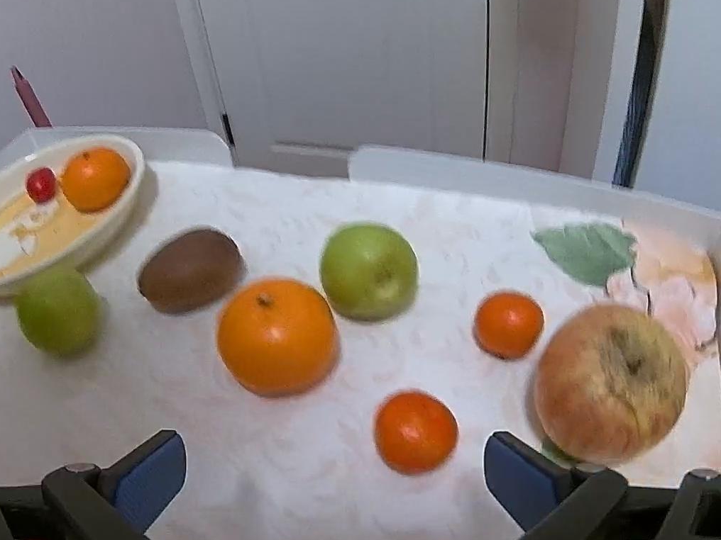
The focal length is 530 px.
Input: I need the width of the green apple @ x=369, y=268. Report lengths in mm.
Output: Looks like 52 mm.
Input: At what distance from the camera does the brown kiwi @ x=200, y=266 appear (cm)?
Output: Approximately 30.8 cm.
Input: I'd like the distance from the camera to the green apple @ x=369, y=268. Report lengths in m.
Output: The camera is 0.272 m from the green apple @ x=369, y=268.
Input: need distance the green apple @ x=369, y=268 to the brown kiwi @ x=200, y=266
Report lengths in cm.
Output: They're about 10.4 cm apart.
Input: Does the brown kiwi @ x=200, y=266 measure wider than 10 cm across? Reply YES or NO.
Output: NO
